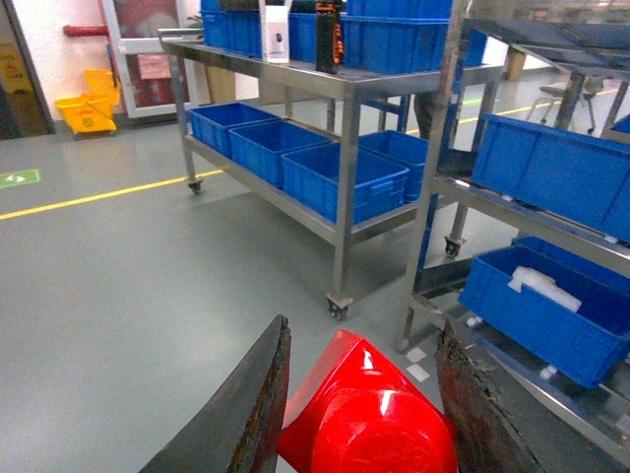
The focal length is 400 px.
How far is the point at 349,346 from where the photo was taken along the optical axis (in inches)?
3.88

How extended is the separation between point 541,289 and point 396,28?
3.050ft

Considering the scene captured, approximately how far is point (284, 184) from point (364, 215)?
40.7 centimetres

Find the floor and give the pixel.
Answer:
[129,286]

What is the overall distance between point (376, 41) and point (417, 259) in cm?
77.1

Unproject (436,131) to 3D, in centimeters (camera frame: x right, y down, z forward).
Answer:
(30.1, -29.6, 102.0)

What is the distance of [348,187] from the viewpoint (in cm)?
128.7

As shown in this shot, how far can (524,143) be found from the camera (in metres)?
0.925

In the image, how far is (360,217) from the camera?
144.6cm

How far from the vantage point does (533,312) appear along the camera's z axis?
1085 mm

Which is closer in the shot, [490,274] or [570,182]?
[570,182]

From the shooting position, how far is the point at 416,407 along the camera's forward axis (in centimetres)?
7.4

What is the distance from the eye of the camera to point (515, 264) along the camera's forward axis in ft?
4.506

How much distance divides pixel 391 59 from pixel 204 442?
146.8cm

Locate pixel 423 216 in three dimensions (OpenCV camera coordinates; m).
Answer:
(0.301, -0.086, 1.151)

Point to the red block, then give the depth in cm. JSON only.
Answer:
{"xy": [366, 419], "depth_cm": 7.4}

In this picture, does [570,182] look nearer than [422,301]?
Yes

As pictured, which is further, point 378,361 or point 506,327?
point 506,327

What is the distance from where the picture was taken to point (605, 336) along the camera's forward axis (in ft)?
3.124
